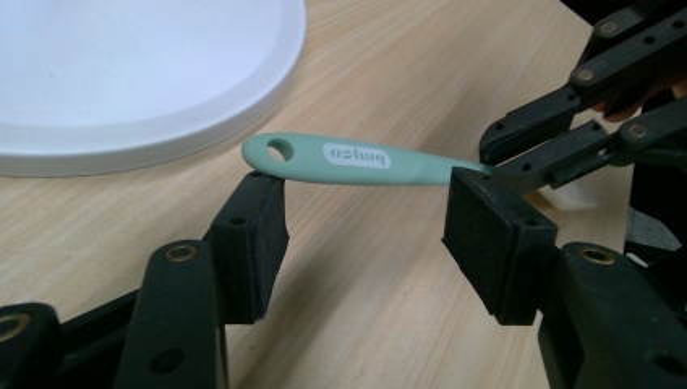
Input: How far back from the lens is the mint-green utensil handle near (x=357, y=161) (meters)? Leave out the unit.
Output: 0.100
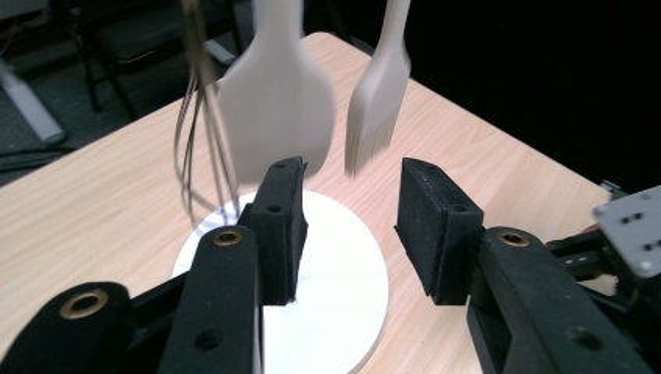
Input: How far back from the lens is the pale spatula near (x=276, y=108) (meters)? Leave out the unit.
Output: 0.124
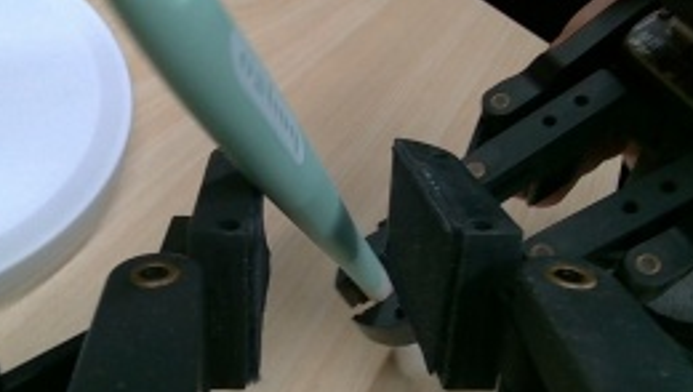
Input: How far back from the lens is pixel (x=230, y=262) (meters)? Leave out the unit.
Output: 0.079
